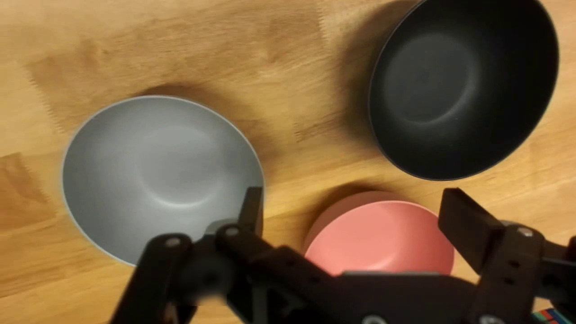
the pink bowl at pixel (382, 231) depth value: 41 centimeters
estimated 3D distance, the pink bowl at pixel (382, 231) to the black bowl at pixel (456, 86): 19 centimeters
